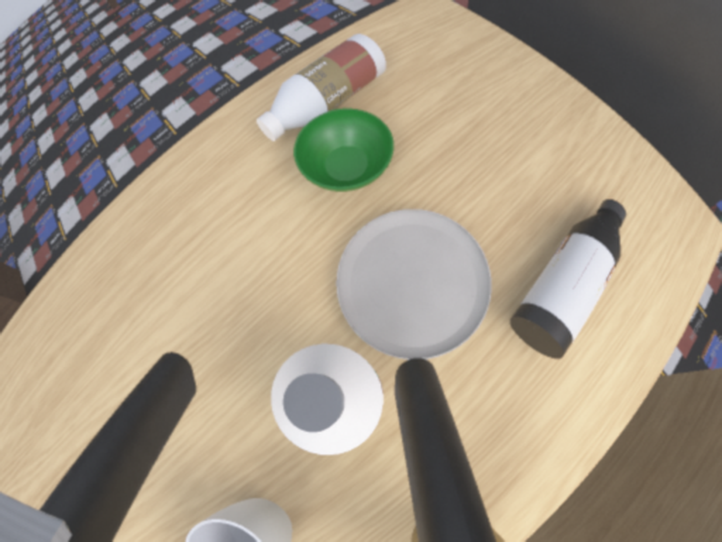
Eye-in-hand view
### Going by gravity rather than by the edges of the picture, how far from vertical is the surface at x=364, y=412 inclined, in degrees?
37°

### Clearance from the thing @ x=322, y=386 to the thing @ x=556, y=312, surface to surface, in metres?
0.119 m

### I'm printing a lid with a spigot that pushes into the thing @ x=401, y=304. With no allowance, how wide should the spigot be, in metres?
0.135 m

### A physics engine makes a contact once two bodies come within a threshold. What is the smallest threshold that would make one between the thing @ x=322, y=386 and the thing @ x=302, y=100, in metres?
0.222 m

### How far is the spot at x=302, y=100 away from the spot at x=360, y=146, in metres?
0.076 m

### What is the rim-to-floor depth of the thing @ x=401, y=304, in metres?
0.009 m

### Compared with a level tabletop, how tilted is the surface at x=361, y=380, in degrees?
53°

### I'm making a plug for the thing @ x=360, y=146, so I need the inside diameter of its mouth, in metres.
0.092 m

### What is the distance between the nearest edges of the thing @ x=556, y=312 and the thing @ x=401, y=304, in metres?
0.022 m

